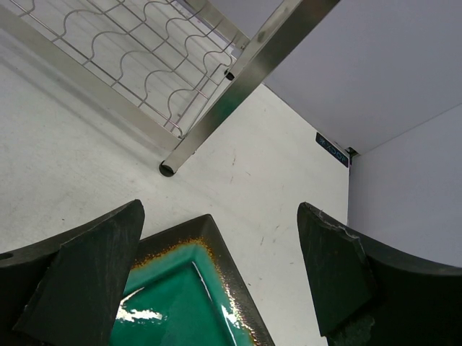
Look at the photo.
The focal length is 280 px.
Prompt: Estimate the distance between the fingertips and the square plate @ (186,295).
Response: 210mm.

